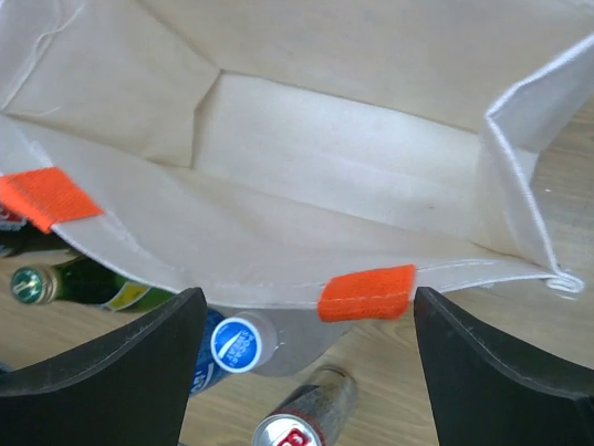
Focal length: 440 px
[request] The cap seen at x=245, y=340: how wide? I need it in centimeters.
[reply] Maybe 3.5 centimeters.
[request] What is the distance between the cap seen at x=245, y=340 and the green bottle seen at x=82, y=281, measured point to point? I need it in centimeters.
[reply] About 16.9 centimeters apart.
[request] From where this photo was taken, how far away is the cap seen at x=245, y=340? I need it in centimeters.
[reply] Around 22.6 centimeters.
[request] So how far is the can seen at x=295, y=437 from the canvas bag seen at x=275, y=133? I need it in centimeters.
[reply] Around 28.8 centimeters, point to point.
